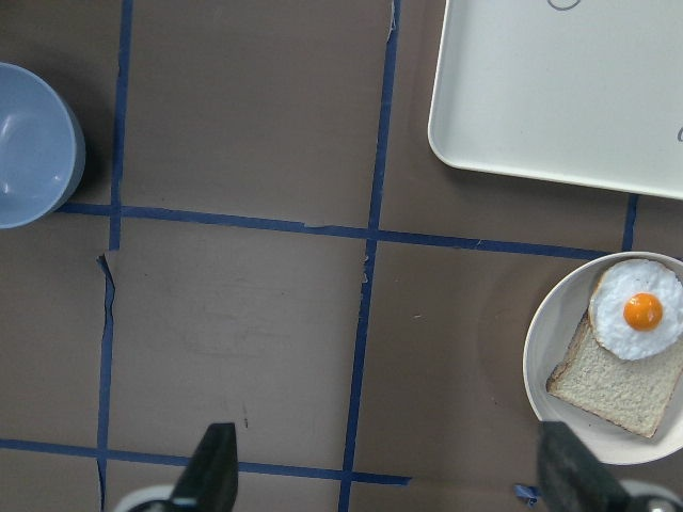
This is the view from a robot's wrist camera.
how far left or right do the fingers have to go to be in line with the bread
I need it in mm. Reply in plain English.
The TCP must translate sideways to align with the bread, by 251 mm to the right.
find the forward offset of the bread from the fingertips along the gripper's axis
I need it in mm. Reply in plain English.
The approach-axis offset between the TCP and the bread is 292 mm.
